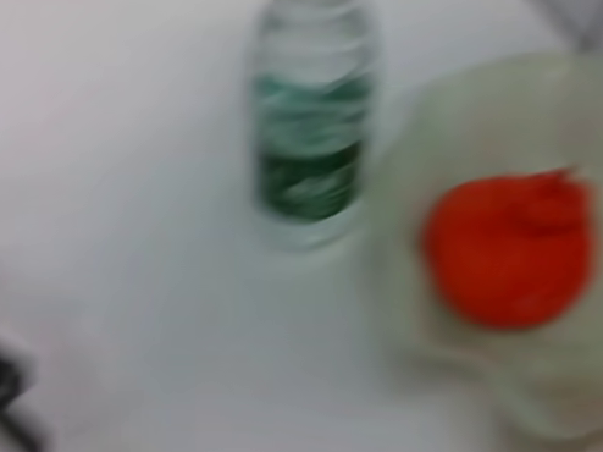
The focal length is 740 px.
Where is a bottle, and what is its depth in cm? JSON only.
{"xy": [315, 53], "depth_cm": 29.9}
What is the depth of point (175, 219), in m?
0.406
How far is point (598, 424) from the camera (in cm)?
31.6
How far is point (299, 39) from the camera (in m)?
0.296
